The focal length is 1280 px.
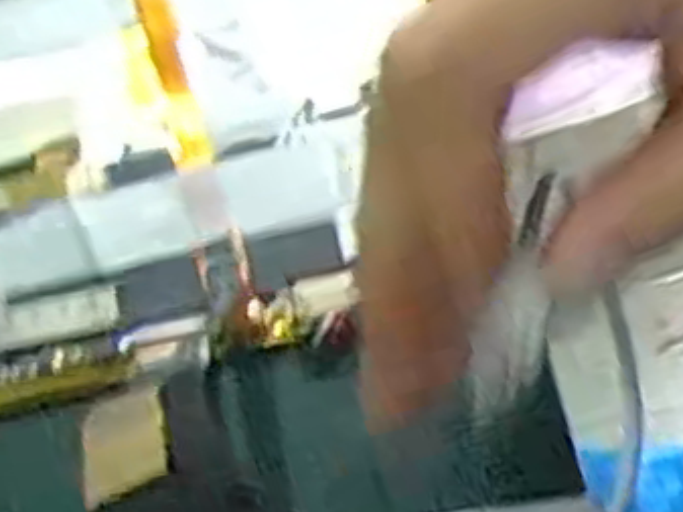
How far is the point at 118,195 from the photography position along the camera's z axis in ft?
0.880

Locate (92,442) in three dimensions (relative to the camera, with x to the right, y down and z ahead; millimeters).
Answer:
(-39, 29, 207)

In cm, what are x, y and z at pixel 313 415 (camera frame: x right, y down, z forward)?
(-0.5, 3.0, 23.9)

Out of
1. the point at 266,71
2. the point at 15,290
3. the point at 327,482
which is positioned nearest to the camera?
the point at 327,482

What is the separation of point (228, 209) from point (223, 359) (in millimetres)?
32

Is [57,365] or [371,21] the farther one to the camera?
[371,21]

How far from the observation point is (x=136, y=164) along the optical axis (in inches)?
10.85

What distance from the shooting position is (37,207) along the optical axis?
268mm

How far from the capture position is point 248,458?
0.237 metres

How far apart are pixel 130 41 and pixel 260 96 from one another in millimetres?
36

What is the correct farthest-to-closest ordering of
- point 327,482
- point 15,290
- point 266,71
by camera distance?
1. point 266,71
2. point 15,290
3. point 327,482

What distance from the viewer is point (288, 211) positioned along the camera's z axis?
26.0 cm

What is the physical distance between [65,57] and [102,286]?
0.069 meters

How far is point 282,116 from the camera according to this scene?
10.94 inches

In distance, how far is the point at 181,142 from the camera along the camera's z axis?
27.7cm

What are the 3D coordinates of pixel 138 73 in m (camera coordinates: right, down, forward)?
(-0.046, -0.041, 0.290)

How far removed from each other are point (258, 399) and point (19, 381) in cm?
4.6

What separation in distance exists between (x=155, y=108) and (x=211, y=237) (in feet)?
0.143

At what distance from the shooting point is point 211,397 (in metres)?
0.243

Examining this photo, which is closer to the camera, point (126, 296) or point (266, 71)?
point (126, 296)

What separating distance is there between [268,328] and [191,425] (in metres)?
0.023

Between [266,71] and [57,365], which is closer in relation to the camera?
[57,365]

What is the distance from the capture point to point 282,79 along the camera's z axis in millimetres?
285
